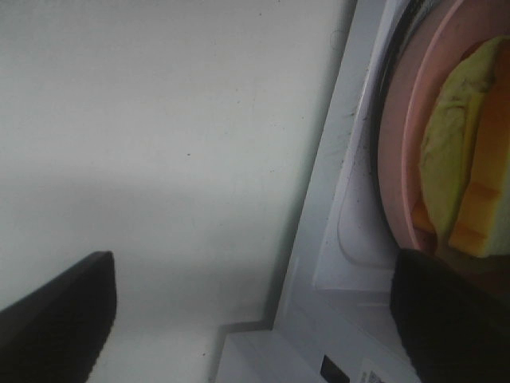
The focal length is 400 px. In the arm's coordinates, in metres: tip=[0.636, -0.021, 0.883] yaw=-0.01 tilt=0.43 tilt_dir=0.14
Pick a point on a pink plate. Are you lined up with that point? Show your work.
Pink plate: pixel (457, 24)
Going straight down, the gripper lands at: (155, 164)
Gap right in the picture ≈ 0.175 m
Gap up in the picture ≈ 0.083 m
Picture right, in the arm's axes = (cos(yaw), sin(yaw)) = (cos(-0.01), sin(-0.01)) = (1.000, -0.010)
Picture up, in the arm's axes = (-sin(yaw), cos(yaw)) = (0.010, 1.000)
Move = gap right × picture right + gap up × picture up = 0.175 × (1.000, -0.010) + 0.083 × (0.010, 1.000) = (0.176, 0.081) m
Target = tip + move = (0.636, -0.021) + (0.176, 0.081) = (0.812, 0.060) m
Length of the move = √(0.176² + 0.081²) = 0.194 m
Lined up (within 0.02 m)? 0.194 ≥ 0.02, so no
